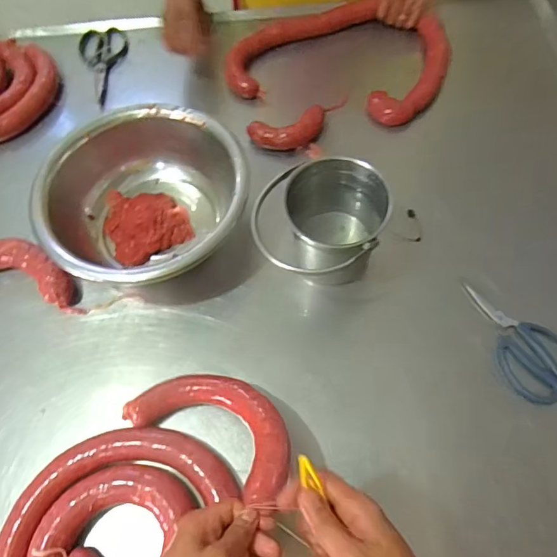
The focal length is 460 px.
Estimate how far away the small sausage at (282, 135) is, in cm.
77.5
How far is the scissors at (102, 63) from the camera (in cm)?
88.2
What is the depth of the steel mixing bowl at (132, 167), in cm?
67.3
